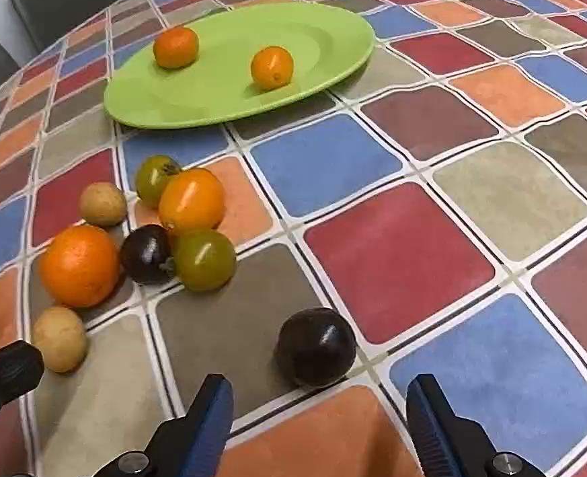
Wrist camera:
[INFO] closest between the clustered fruit at [152, 238] and the dark plum at [315, 348]: The dark plum
[INFO] distance camera to pixel [570, 303]: 14.9 centimetres
[INFO] farther from viewpoint pixel [77, 458] vs pixel [222, 383]: Pixel [77, 458]
[INFO] pixel [247, 366] distance to camera: 15.6 centimetres
[INFO] pixel [146, 218] depth from viewpoint: 22.1 centimetres
[INFO] nearer item, pixel [238, 28] vs pixel [528, 103]: Pixel [528, 103]
